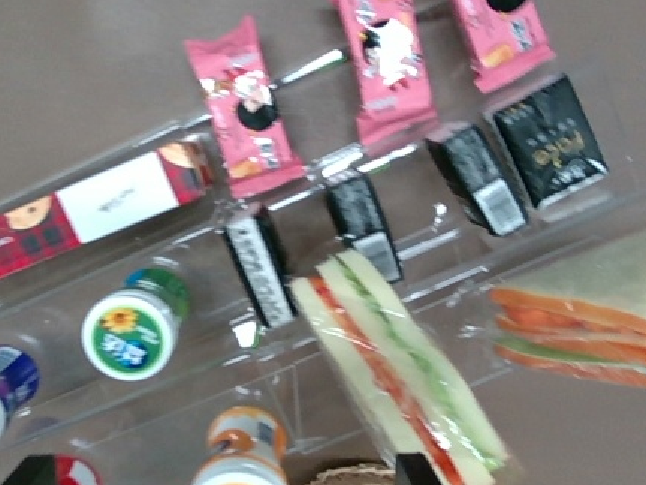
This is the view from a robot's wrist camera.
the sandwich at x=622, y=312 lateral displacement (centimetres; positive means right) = 17.3
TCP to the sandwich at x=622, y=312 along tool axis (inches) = 4.4
